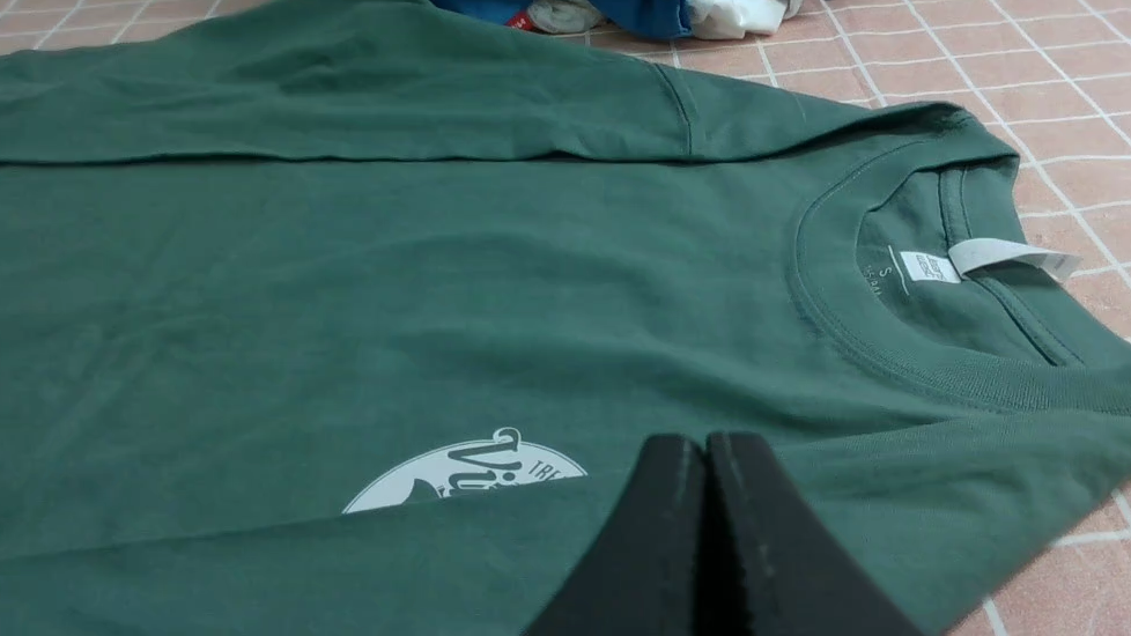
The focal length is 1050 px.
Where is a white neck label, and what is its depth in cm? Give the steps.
Location: (987, 253)
Endpoints: (948, 254), (1079, 263)
Span in the image = sqrt((1079 - 948)^2 + (263 - 254)^2) = 131 px
Actual span ≈ 4.7 cm
Depth = focal length * actual span / span in the image = 1050 * 4.7 / 131 = 37.7 cm
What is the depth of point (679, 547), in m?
0.09
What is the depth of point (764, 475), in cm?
10.3
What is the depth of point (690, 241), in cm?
41.4
